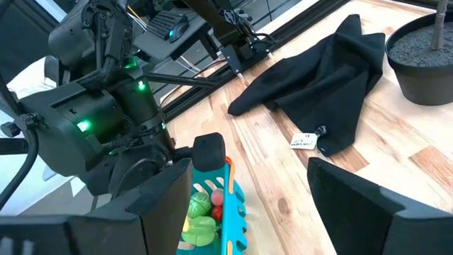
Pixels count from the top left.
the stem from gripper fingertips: 37.4 cm
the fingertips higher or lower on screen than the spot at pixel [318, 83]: lower
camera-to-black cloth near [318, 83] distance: 47.1 cm
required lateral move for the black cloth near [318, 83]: right
